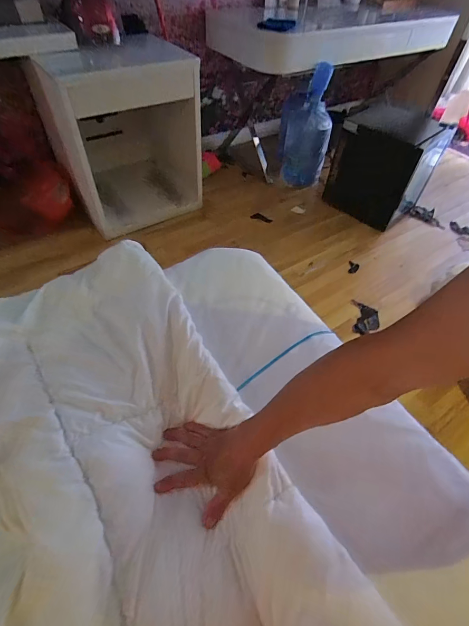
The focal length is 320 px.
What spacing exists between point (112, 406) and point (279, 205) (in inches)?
64.71

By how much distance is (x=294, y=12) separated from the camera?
5.855 ft

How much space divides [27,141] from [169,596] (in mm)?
1962

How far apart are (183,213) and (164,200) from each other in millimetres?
127

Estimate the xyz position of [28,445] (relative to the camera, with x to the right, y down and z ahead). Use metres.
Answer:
(-0.292, 0.187, 0.448)

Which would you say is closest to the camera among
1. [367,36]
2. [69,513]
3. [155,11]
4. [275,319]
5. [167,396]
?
[69,513]

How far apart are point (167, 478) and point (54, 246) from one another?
4.469 ft

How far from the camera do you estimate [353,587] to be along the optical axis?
1.381 feet

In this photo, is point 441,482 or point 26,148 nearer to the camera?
point 441,482

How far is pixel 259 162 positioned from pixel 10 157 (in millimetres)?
1490

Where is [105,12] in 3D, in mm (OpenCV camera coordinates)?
(-559, -1291, 1429)

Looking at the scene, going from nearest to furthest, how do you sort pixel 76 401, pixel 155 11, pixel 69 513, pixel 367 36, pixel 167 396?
pixel 69 513, pixel 76 401, pixel 167 396, pixel 155 11, pixel 367 36

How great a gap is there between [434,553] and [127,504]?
451mm

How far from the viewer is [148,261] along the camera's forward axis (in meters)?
0.732

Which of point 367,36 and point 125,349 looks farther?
point 367,36

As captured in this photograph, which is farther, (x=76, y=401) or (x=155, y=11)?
(x=155, y=11)

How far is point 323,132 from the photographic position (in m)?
1.865

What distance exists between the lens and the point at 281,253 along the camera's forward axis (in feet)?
5.363

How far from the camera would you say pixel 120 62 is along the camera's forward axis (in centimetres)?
145.6

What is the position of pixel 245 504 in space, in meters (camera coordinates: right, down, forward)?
(0.015, 0.287, 0.476)

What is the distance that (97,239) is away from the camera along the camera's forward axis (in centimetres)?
162.1

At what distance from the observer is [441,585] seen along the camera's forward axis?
0.532 meters

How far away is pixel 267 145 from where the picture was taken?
2.542 m
